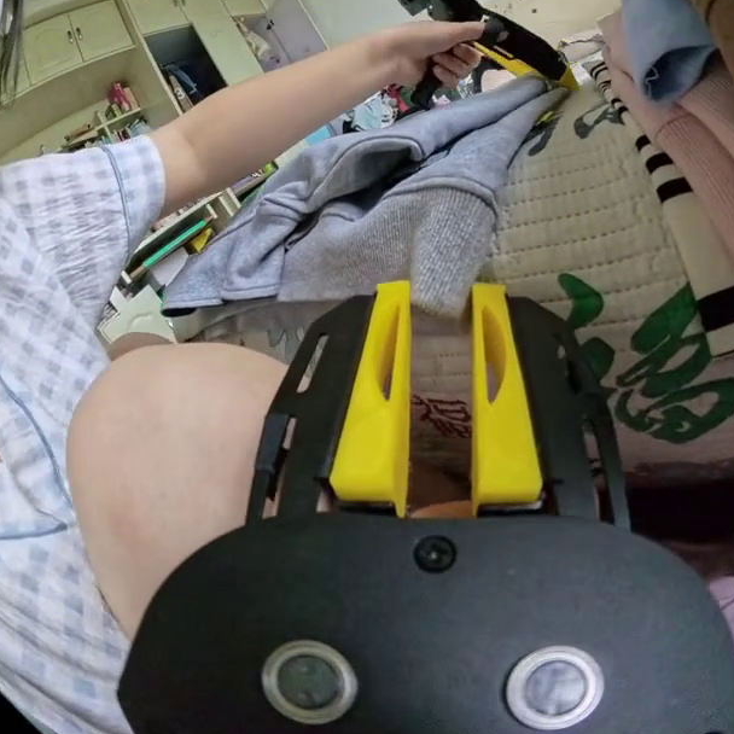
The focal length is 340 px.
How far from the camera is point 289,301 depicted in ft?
0.966

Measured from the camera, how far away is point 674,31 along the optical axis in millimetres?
51

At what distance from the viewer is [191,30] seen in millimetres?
1749

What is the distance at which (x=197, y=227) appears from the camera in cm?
222.4

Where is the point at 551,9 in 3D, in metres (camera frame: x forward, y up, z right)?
(1.148, 2.329, 1.116)

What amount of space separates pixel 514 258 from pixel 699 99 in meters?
0.125

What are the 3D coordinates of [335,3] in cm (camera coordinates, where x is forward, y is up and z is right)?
(184.7, 307.0, -49.6)

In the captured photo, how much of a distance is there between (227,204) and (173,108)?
3.022 feet

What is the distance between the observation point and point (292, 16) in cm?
207.5

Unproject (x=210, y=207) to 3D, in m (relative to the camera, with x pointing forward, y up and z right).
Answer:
(2.281, 1.127, -1.241)

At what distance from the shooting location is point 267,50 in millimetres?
2352

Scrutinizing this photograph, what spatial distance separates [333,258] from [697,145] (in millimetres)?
234

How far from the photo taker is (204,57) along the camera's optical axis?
6.553 ft

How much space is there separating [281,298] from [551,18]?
267.3cm

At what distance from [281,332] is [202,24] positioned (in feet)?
11.080

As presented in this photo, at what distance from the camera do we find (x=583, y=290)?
139 millimetres

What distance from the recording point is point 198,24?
1.733 metres
